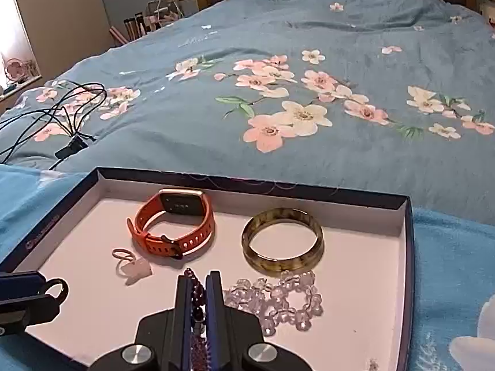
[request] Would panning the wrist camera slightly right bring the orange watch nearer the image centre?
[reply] No
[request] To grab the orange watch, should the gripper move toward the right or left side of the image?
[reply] Left
